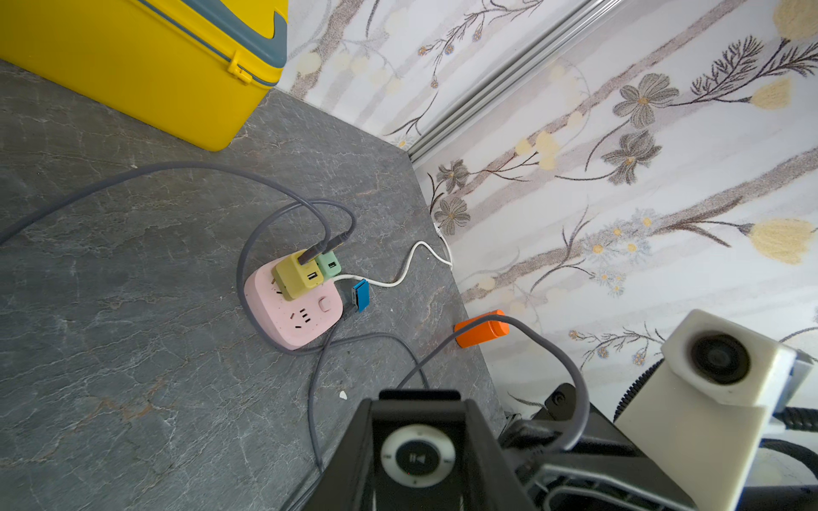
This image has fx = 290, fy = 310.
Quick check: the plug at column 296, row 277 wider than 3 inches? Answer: no
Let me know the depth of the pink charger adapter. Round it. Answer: 13 inches
